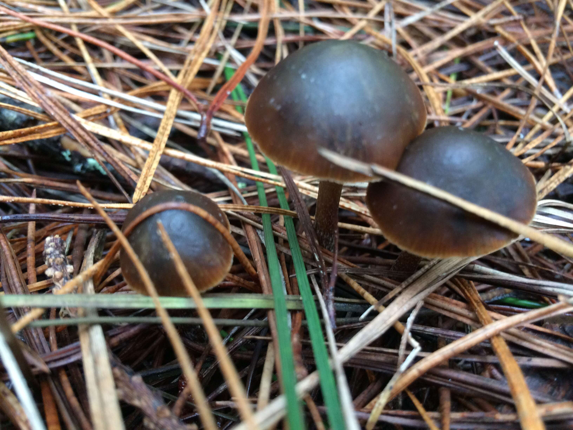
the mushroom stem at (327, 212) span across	0.005 m
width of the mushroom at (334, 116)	0.026 m
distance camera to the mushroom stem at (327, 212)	0.097 m
